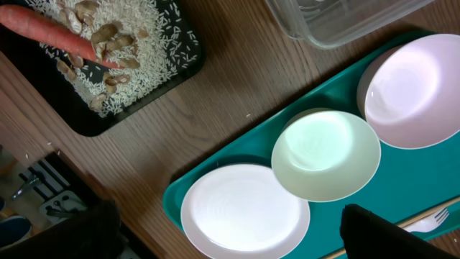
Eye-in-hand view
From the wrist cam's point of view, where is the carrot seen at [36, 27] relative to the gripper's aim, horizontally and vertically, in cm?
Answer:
21.1 centimeters to the left and 6.2 centimeters up in the gripper's frame.
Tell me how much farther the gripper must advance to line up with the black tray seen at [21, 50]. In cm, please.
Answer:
21.4 centimeters along the approach axis.
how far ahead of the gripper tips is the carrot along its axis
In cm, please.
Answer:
20.2 centimeters.
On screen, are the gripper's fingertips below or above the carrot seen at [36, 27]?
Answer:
In the image, the gripper's fingertips are below the carrot seen at [36, 27].
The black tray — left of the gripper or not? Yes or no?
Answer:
Yes.
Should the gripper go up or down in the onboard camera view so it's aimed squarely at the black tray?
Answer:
Up from the camera's view.
